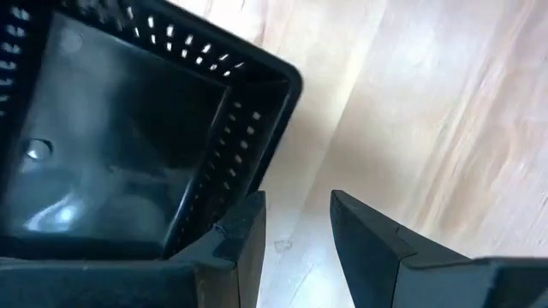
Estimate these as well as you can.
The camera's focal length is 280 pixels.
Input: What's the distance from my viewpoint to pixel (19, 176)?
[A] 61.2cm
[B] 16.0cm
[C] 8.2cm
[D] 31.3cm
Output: B
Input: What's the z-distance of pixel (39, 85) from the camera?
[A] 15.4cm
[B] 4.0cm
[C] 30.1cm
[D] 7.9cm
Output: A
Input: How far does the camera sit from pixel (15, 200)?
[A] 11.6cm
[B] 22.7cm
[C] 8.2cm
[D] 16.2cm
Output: D
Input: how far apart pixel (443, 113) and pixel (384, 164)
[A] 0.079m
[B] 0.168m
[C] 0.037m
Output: C
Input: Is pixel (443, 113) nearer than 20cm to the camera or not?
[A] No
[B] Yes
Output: B
